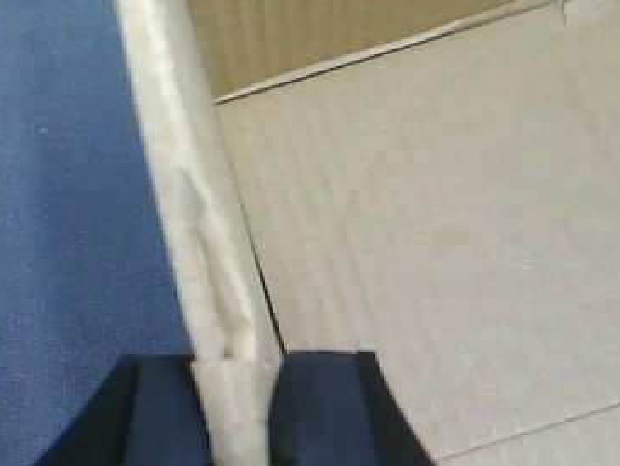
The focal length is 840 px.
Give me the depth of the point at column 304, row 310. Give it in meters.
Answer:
0.283 meters
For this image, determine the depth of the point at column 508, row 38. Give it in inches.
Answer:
12.9 inches
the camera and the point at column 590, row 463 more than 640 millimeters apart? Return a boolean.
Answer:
false
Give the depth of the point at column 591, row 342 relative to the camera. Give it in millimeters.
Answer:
291 millimeters
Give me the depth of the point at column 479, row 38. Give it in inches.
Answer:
12.9 inches
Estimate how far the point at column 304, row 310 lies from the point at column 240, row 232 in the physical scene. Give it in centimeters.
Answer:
18.6 centimeters
